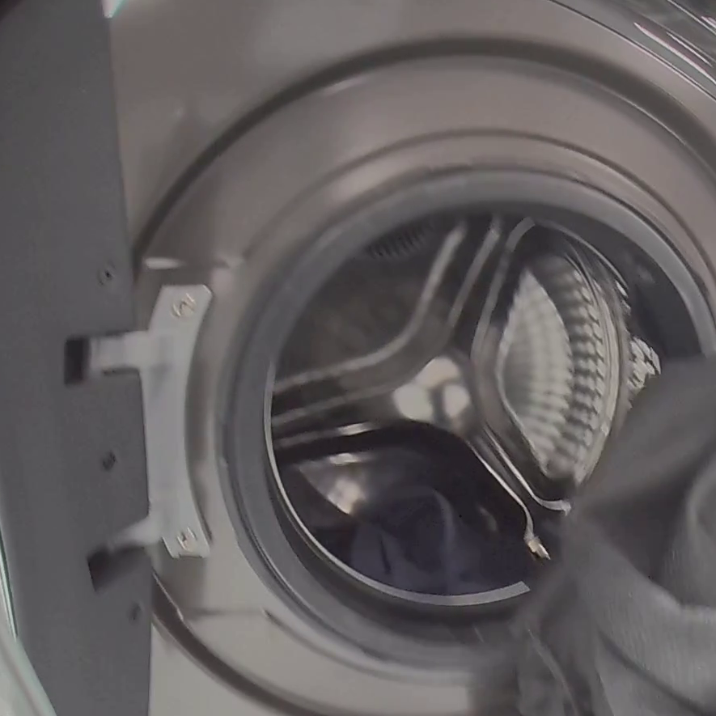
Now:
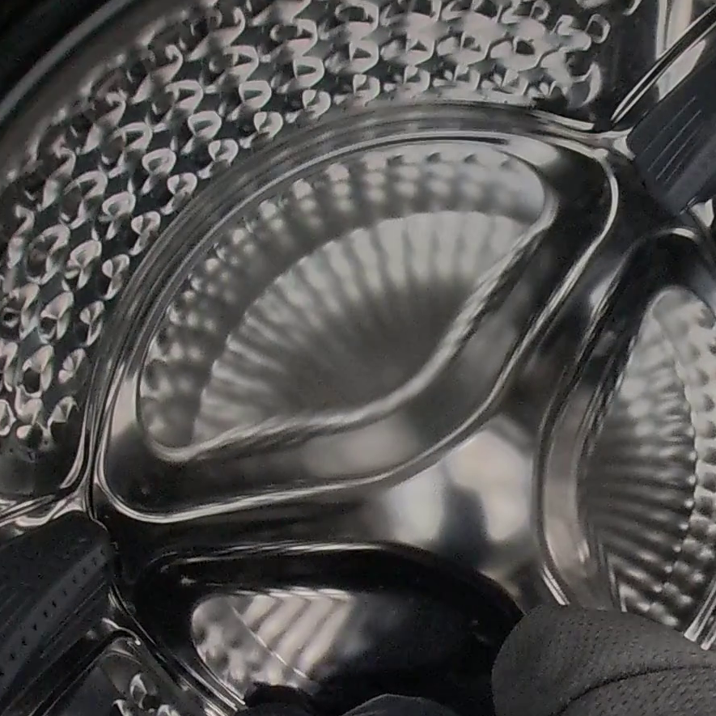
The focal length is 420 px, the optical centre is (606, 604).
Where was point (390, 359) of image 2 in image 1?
[384, 325]
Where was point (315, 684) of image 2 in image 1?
[357, 518]
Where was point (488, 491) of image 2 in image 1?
[447, 388]
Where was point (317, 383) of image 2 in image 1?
[346, 343]
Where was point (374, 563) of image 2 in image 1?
[390, 436]
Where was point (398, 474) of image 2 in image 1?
[399, 386]
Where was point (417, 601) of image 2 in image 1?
[414, 456]
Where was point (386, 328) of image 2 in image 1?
[379, 308]
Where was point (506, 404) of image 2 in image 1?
[450, 342]
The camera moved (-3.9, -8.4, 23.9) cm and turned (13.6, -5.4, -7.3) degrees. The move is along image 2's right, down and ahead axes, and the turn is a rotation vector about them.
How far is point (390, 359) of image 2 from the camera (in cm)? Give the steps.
Same point in image 1: (384, 325)
Lens distortion: too large to triangulate
Depth by eye: about 20.5 cm
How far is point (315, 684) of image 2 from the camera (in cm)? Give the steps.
Same point in image 1: (357, 518)
Lens distortion: too large to triangulate
Depth by eye: about 26.5 cm
